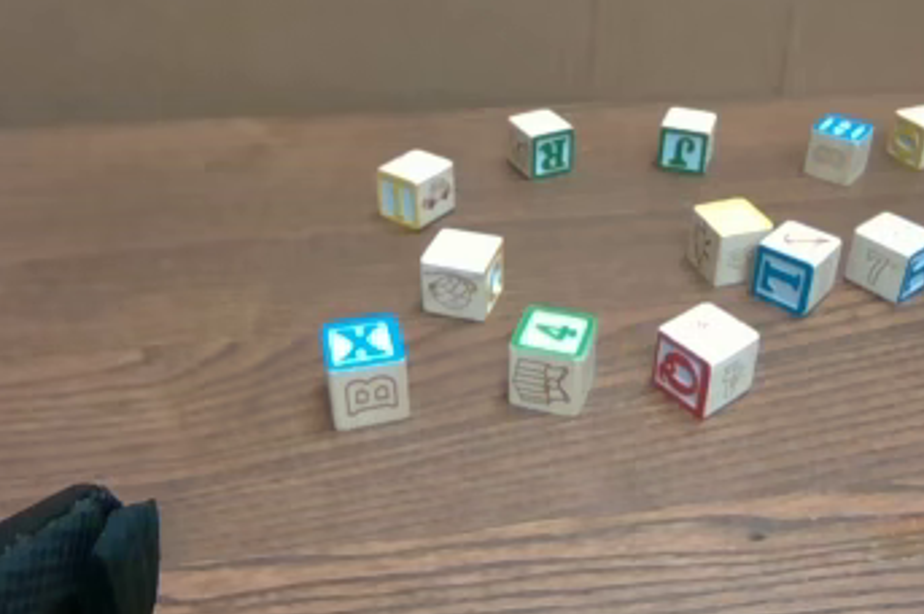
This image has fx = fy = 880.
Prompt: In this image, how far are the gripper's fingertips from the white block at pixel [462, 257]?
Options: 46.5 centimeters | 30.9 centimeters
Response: 30.9 centimeters

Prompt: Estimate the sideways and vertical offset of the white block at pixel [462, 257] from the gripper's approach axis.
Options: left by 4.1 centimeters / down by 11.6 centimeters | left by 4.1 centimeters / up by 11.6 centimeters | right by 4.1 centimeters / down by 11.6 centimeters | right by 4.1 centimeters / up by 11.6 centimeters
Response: left by 4.1 centimeters / down by 11.6 centimeters

